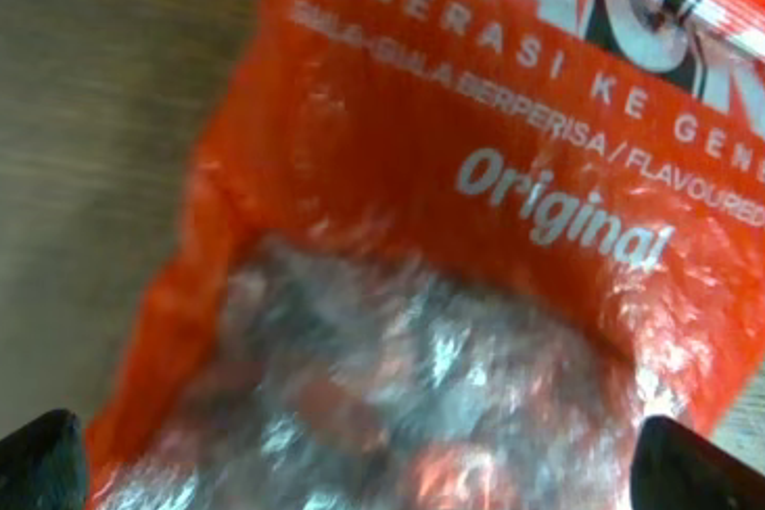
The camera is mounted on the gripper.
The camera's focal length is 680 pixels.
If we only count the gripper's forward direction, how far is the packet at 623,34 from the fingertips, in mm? 37
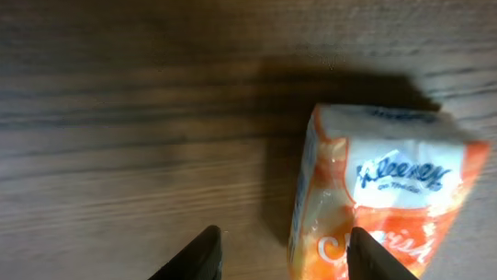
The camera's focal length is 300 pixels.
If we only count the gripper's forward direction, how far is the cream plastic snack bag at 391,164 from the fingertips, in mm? 6
